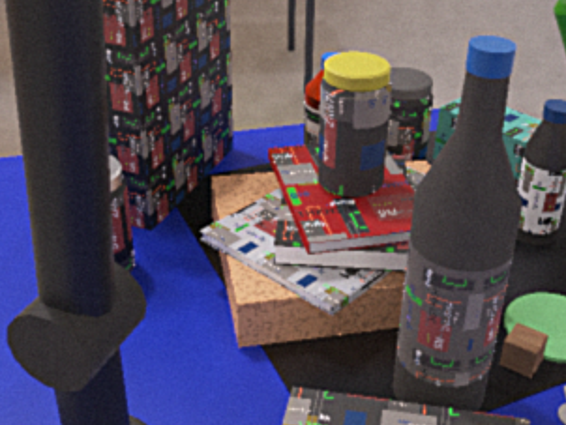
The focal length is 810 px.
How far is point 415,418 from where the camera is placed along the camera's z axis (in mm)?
592

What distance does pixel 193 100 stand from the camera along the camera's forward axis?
2.904 ft

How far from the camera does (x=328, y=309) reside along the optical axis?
0.672 metres

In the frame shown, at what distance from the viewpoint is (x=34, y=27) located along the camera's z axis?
0.378 m

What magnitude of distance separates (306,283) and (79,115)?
32.3cm

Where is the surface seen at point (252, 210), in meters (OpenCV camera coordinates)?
(-0.029, -0.002, 0.784)

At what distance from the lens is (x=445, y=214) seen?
53.8 centimetres

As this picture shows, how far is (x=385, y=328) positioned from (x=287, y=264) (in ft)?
0.353

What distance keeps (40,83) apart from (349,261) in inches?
14.51

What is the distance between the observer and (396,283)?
2.311ft

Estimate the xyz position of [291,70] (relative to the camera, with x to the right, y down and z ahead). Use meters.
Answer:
(0.031, -0.496, 2.831)

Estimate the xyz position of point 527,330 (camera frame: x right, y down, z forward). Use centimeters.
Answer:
(21.0, 10.2, 68.2)

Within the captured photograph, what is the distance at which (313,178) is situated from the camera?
0.770 m

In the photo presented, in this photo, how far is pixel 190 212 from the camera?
888mm

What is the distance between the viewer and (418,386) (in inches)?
24.53
